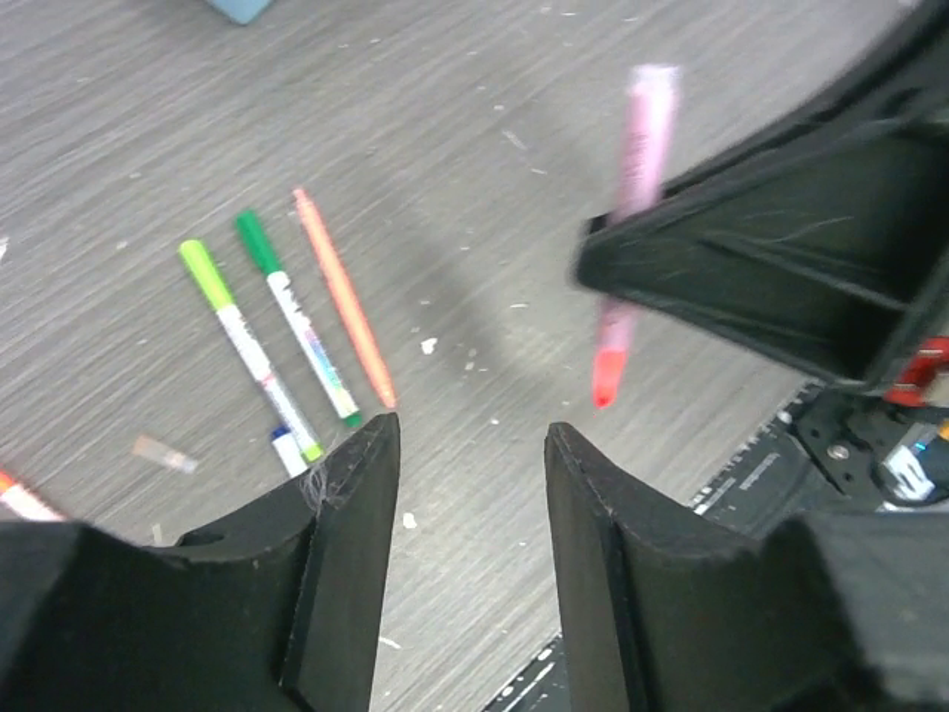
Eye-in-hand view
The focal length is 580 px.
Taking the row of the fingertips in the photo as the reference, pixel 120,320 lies above it.
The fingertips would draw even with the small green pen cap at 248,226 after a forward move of 0.190 m.
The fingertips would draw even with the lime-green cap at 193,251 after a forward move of 0.170 m.
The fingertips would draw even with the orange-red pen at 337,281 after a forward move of 0.172 m.
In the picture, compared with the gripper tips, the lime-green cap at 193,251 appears higher.
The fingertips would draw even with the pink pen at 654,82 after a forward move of 0.059 m.
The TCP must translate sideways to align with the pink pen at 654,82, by 0.046 m to the right.
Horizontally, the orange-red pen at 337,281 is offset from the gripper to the left.
